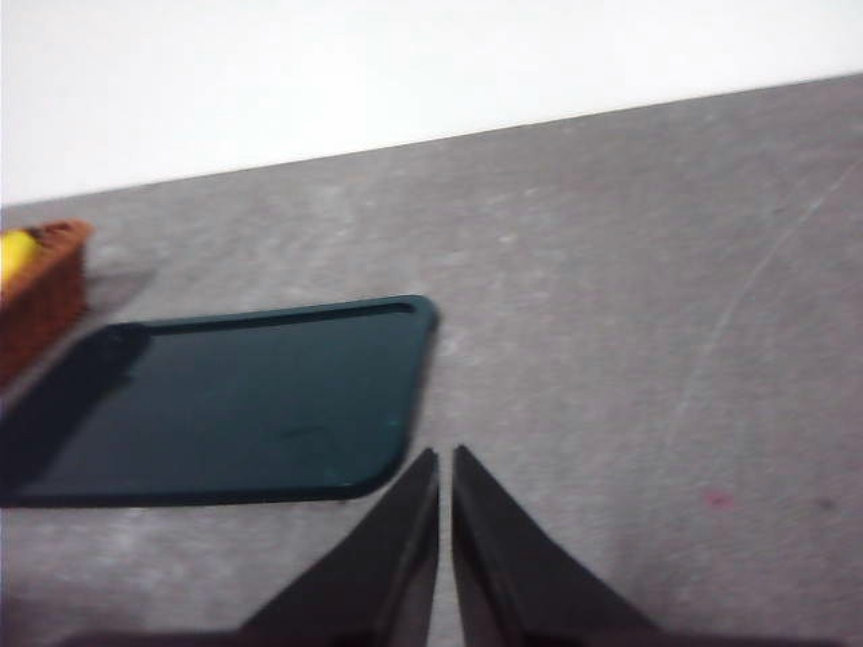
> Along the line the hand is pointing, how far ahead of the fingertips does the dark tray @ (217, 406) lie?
20.7 centimeters
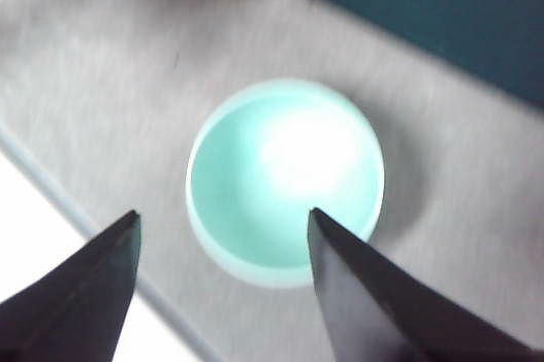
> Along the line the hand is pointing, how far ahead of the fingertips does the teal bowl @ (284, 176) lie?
18.9 centimeters
